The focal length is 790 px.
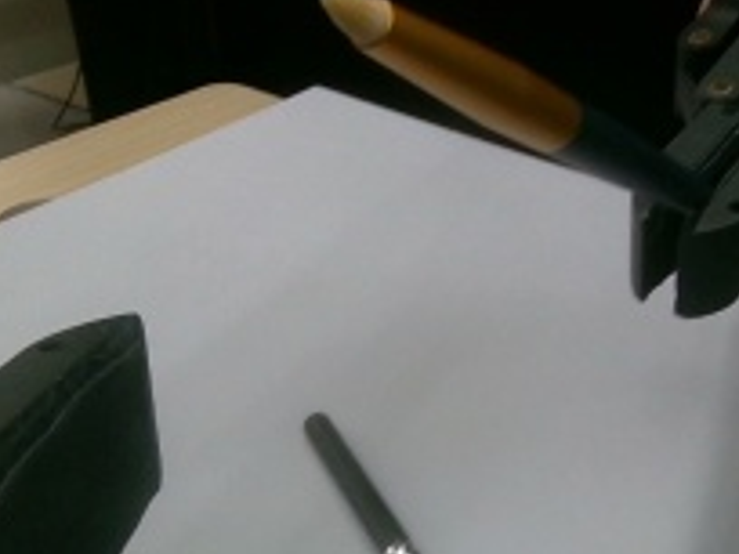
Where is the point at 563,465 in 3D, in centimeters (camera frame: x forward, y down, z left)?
(31.7, 7.8, -8.0)

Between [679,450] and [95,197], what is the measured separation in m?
0.351

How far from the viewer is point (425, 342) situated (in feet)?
1.244

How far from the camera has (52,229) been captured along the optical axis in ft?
1.454

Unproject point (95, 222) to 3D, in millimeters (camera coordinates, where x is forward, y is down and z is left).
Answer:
(453, -30, 152)

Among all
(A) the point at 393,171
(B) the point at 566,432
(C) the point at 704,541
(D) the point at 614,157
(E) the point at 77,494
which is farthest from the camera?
(A) the point at 393,171

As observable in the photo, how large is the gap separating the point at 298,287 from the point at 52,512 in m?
0.340

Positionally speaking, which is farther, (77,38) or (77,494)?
(77,38)

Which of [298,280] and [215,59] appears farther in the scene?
[215,59]

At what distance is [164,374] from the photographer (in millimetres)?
352

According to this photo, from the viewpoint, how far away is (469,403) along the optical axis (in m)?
0.345

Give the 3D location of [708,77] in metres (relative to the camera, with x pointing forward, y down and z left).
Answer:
(0.169, -0.044, -0.075)

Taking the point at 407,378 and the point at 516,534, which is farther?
the point at 407,378

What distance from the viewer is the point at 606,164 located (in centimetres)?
10.4

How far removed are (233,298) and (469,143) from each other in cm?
25.0

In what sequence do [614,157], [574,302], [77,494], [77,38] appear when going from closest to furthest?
[77,494] → [614,157] → [574,302] → [77,38]

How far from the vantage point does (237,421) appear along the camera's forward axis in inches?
12.99

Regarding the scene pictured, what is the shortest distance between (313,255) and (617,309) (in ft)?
0.553

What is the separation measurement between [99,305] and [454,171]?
25.4 centimetres

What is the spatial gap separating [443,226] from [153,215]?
6.65 inches

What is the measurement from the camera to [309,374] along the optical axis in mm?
356

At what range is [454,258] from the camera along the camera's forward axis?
0.445m

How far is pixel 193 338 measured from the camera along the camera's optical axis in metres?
0.373
